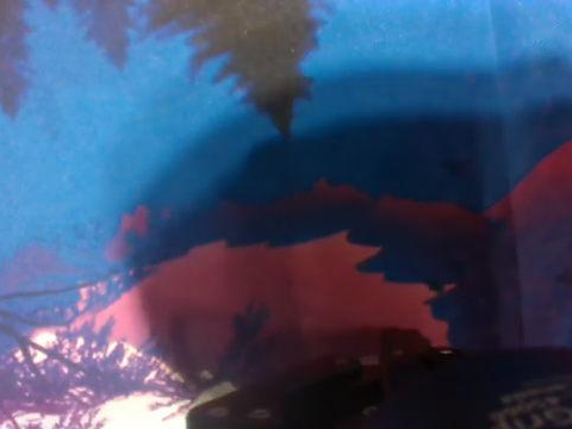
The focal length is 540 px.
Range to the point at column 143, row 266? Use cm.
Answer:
20.3 cm
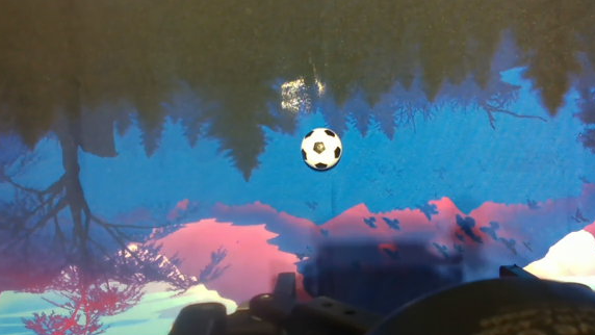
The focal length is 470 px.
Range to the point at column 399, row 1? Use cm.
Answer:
42.0 cm
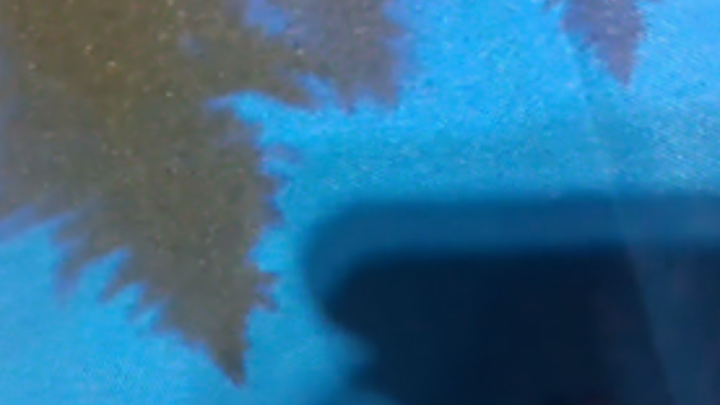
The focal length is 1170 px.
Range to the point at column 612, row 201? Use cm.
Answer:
21.8 cm
